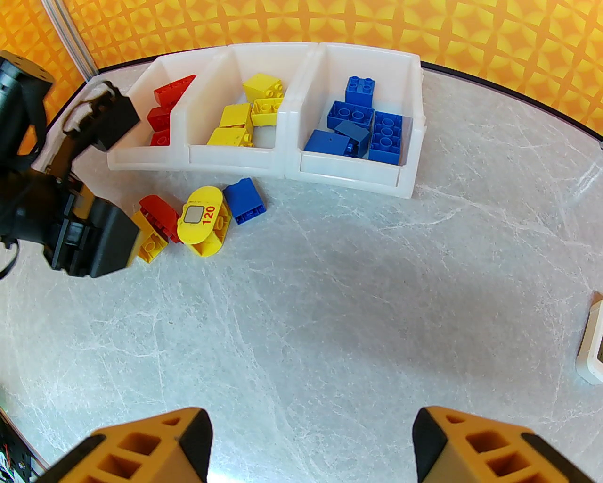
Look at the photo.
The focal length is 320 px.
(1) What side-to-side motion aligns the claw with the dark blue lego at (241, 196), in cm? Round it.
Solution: 6cm left
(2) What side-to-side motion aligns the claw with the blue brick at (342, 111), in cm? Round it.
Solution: 4cm right
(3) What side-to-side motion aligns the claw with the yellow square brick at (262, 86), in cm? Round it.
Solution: 5cm left
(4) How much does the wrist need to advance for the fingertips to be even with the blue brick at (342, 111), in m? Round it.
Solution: 0.31m
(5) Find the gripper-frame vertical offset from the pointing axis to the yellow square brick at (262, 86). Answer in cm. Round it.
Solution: 12cm up
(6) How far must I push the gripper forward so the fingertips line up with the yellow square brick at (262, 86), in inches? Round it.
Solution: 14in
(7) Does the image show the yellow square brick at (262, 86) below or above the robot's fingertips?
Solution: Above
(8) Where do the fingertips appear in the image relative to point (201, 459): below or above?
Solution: Above
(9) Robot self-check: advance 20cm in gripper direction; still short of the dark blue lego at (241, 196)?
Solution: Yes
